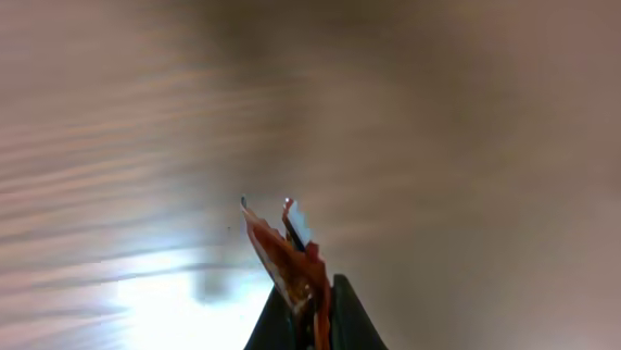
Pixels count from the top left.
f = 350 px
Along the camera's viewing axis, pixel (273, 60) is 21.0 cm out.
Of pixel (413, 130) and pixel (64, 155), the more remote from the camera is pixel (413, 130).
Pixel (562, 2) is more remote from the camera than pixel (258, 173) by 4.0 cm.
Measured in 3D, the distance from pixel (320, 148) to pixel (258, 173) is 4.3 cm.
